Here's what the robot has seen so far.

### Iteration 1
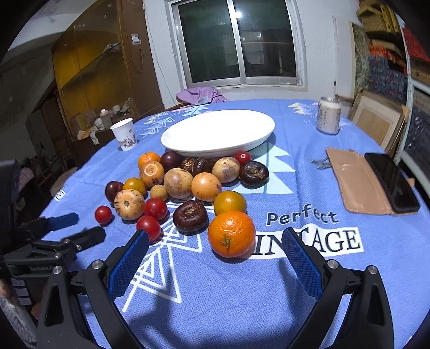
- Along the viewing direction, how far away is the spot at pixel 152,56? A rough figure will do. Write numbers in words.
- one hundred sixteen centimetres
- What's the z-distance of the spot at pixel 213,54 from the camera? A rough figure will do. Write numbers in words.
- one hundred twenty-three centimetres
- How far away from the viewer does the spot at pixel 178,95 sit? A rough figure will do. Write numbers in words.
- one hundred eighteen centimetres
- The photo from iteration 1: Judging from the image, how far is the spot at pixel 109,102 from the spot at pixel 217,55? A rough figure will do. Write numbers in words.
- one hundred twenty-five centimetres

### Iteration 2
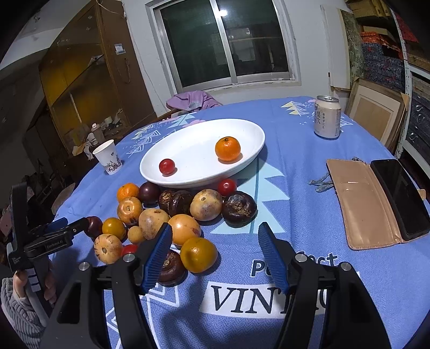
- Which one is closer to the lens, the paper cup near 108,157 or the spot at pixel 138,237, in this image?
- the spot at pixel 138,237

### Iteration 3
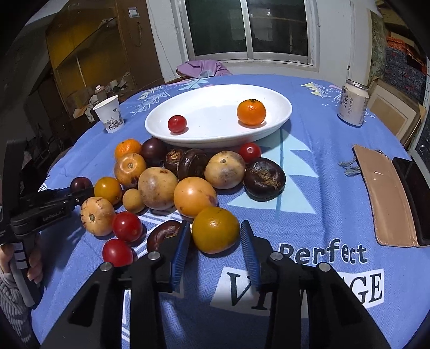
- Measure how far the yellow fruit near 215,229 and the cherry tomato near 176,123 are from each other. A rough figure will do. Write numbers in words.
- nineteen centimetres
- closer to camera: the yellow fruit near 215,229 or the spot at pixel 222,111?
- the yellow fruit near 215,229

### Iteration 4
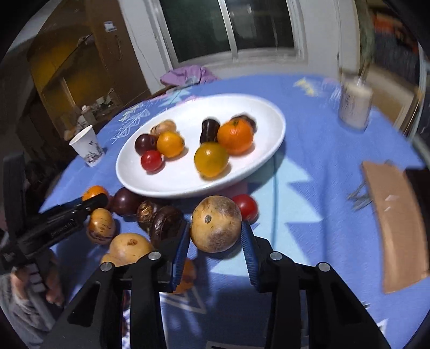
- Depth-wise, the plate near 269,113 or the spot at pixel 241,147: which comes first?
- the spot at pixel 241,147
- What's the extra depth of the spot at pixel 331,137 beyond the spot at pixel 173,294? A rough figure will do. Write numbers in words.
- nine centimetres
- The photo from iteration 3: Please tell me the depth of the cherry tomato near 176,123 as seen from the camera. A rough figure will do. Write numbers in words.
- twenty-four centimetres
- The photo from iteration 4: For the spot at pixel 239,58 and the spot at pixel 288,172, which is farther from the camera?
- the spot at pixel 239,58
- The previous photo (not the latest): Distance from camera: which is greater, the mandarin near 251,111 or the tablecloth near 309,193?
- the mandarin
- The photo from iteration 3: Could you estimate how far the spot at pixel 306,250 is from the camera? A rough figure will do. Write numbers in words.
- twelve centimetres
